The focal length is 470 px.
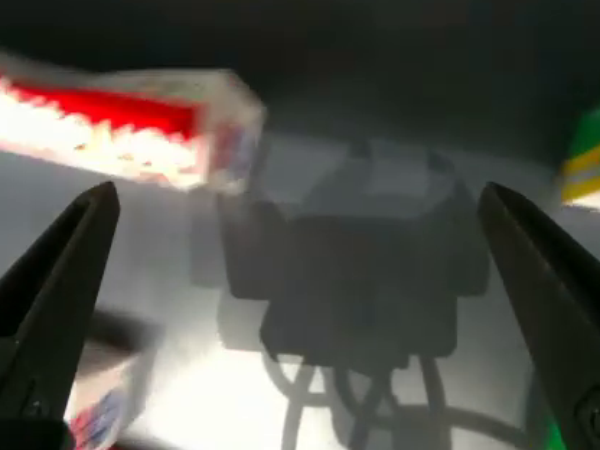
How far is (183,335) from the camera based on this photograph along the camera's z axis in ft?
0.60

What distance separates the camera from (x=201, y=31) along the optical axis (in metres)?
0.20

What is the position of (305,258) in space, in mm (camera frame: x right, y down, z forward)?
(1, 13, 182)

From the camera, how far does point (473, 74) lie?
0.18 m

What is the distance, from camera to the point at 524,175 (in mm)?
179

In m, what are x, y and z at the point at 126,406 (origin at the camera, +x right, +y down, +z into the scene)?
(-0.068, 0.070, 0.177)

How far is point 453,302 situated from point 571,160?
0.213 ft

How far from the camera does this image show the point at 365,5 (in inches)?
7.50

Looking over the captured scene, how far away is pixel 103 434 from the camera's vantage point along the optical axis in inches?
6.27

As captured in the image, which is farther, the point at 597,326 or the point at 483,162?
the point at 483,162

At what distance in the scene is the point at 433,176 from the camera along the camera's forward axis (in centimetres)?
18.2

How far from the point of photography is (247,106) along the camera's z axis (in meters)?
0.17

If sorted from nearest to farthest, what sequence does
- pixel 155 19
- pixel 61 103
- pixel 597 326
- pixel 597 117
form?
pixel 597 326
pixel 61 103
pixel 597 117
pixel 155 19

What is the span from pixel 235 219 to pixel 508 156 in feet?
0.35

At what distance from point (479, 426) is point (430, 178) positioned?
90 mm

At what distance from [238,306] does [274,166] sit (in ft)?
0.19

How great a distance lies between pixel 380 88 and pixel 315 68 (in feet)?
0.09

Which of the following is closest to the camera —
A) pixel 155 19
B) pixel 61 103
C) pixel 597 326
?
pixel 597 326

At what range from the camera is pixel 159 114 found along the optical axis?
0.443 ft

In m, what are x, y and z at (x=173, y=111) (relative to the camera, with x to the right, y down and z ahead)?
(-0.038, -0.033, 0.135)

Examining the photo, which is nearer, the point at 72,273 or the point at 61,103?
the point at 72,273

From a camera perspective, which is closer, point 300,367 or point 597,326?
point 597,326

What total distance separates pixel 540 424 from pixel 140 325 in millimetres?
151
